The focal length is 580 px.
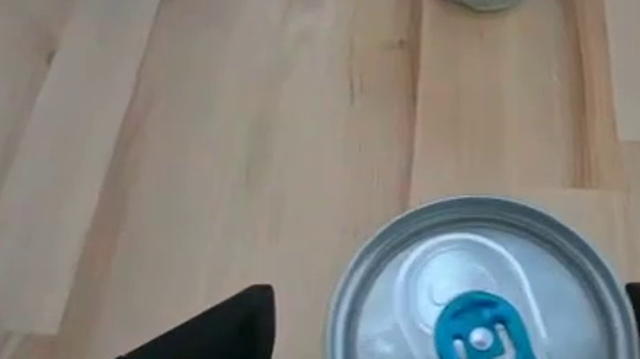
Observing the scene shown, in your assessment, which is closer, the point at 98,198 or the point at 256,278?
the point at 256,278

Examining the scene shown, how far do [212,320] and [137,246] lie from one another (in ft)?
0.60

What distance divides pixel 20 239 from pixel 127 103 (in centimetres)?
7.7

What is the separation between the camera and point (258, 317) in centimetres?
9.6

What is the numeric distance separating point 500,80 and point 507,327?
204 mm

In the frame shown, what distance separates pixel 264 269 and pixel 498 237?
0.521 feet

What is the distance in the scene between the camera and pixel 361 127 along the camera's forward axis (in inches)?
10.63

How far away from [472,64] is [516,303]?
20.3 centimetres

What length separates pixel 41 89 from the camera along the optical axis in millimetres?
305

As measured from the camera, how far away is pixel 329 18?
0.987 feet

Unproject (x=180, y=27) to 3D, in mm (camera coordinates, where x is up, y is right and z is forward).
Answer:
(78, -70, 311)

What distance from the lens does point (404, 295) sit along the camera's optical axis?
97 millimetres

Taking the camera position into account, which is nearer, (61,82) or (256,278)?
(256,278)

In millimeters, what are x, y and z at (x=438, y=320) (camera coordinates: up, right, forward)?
(-23, 20, 92)

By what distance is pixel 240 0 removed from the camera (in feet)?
1.03

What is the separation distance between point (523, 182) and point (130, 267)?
17.3 cm

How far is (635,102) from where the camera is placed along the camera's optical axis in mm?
255

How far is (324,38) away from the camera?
0.30 meters

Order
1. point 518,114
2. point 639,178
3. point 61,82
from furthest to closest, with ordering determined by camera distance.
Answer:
point 61,82 → point 518,114 → point 639,178

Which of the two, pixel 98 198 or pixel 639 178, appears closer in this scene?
pixel 639 178

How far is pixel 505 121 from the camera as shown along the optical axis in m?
0.26

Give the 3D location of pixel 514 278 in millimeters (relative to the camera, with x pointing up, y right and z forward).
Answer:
(-17, 34, 96)

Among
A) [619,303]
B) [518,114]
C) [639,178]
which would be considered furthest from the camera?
[518,114]
